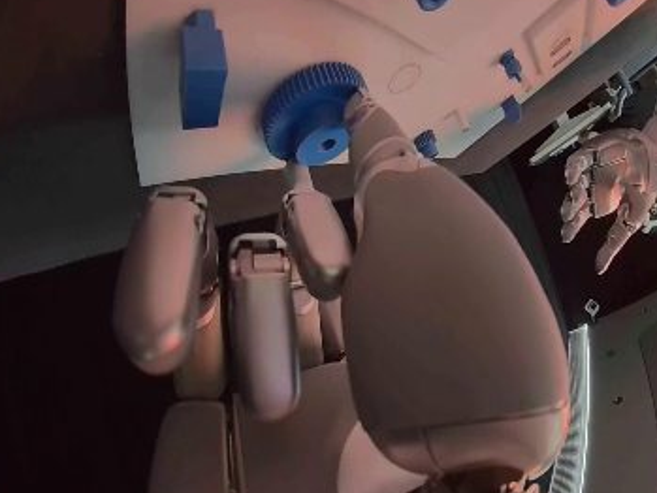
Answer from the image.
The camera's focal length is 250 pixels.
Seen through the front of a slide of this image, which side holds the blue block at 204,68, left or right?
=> Left
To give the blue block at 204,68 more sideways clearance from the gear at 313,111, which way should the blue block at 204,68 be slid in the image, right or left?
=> Left
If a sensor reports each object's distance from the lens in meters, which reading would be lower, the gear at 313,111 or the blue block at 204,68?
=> The blue block
